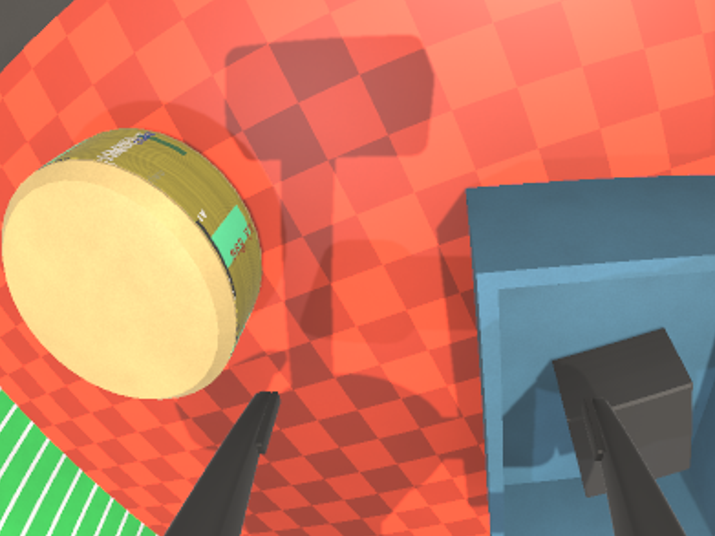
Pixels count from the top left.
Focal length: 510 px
How far does the block at (637,399) sit from the can at (132,262)? Report lengths in m. Roughly is fine. Just the number.
Answer:
0.15
what's the real distance the tray at (706,317) to point (32,535)
Report lengths in m. Roughly is fine. Just the number.
Answer:
0.47
Depth to the block at (637,399), please. Report lengths in m. Roughly is fine. Just the number.
Answer:
0.14
Could you estimate how far the can at (132,262) is from the camera? Report lengths in m. Roughly is fine. Just the number.
Answer:
0.13
How far away from the viewer does the tray at (706,317) sit? Report lengths in m. Roughly is fine. Just the number.
Answer:
0.15
how about point (525,13), is it farther than 0.08m from the camera
Answer:
yes
What distance is point (258,70) from the camera at? Report lengths in m. Roughly is fine. Just the number.
Answer:
0.13
